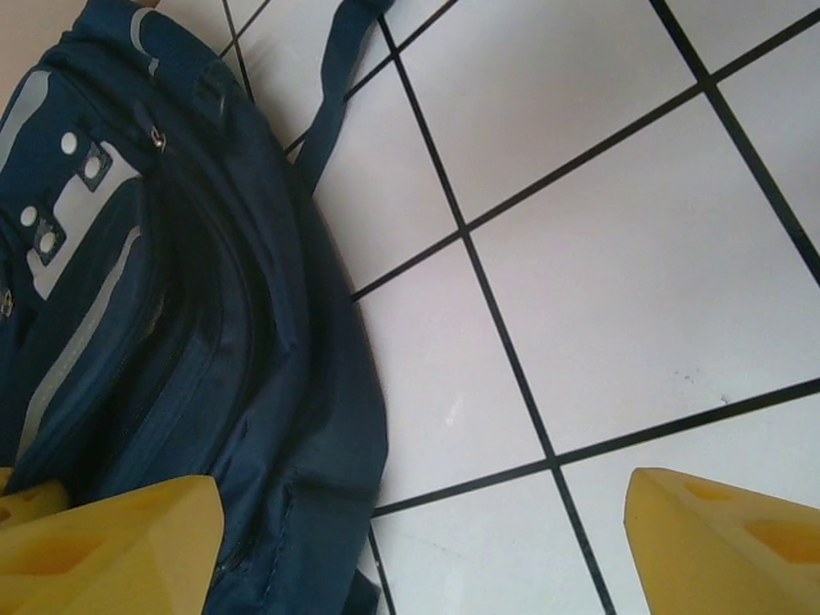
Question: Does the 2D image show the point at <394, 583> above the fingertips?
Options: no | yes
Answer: no

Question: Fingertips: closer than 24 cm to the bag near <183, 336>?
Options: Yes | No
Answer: Yes

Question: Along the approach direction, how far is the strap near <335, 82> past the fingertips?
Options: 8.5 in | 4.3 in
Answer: 8.5 in

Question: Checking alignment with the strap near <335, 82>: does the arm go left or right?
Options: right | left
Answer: left

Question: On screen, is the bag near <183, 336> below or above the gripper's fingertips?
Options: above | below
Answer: above

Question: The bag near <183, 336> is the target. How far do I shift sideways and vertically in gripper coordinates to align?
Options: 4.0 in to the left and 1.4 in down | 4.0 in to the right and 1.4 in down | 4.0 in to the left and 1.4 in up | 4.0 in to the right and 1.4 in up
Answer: 4.0 in to the left and 1.4 in down

